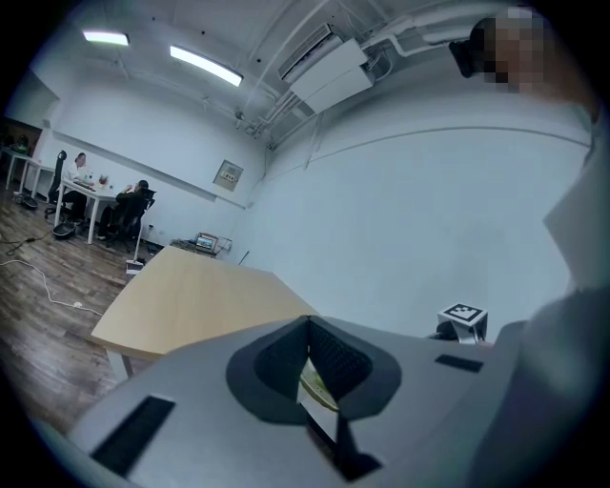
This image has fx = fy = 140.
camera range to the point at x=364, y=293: 0.740 metres
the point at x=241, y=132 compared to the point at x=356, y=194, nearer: the point at x=356, y=194
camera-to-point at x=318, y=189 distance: 1.333 metres
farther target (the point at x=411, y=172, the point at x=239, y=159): the point at x=239, y=159
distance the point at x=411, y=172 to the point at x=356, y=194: 0.391 metres
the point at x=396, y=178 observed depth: 0.772 metres
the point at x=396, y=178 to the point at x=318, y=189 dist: 0.723 metres
